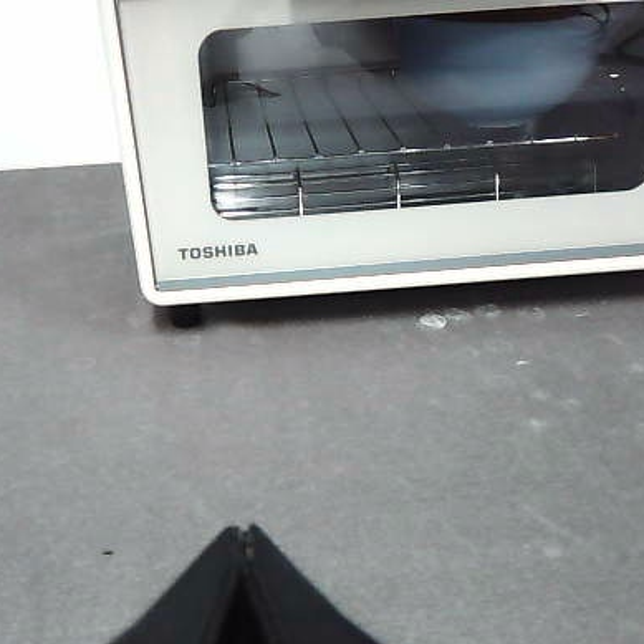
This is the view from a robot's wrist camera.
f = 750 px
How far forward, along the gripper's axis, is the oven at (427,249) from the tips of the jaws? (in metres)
0.299
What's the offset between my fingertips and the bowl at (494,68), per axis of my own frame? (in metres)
0.117 right, 0.092 up and 0.278 forward
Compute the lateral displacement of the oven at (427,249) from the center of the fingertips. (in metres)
0.098 right
